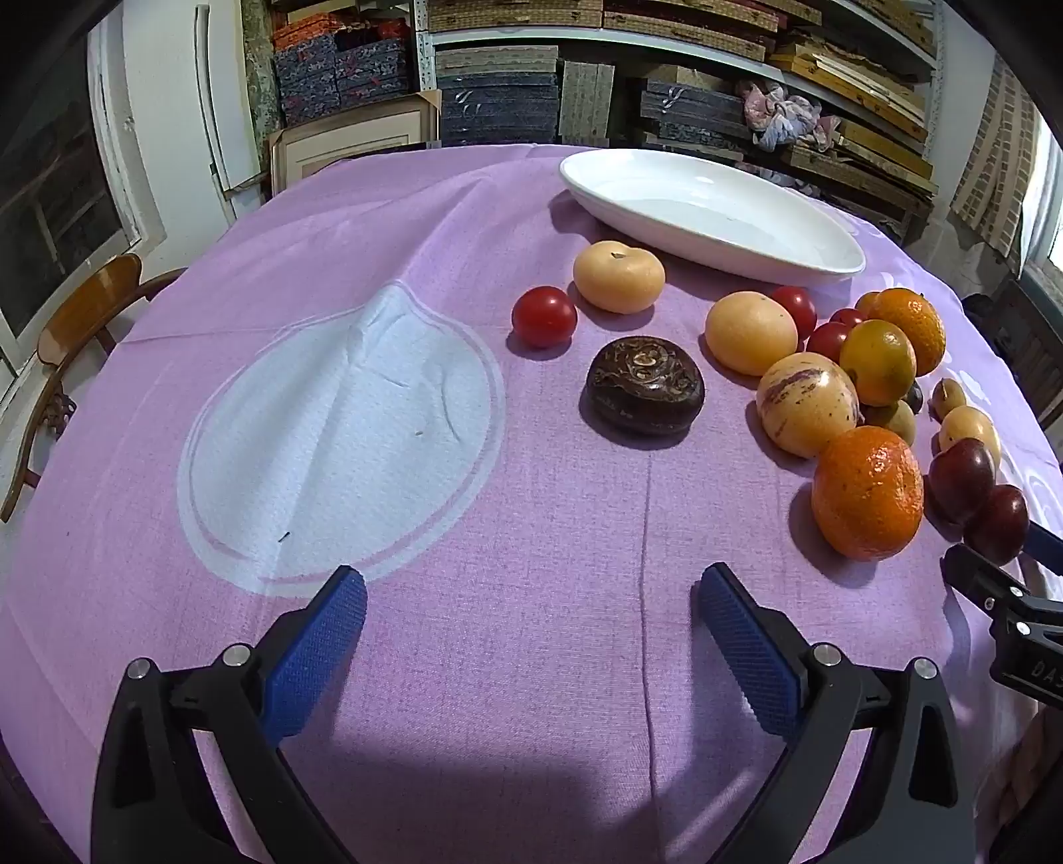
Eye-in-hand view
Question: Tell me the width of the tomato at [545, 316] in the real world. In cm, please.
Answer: 2.8

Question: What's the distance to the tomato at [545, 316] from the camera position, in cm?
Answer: 16.4

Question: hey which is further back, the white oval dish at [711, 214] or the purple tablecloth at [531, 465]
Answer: white oval dish

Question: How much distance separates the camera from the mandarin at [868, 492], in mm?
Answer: 95

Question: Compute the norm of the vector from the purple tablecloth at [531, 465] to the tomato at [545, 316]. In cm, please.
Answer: 6.5

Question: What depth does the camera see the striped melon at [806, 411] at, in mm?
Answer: 125

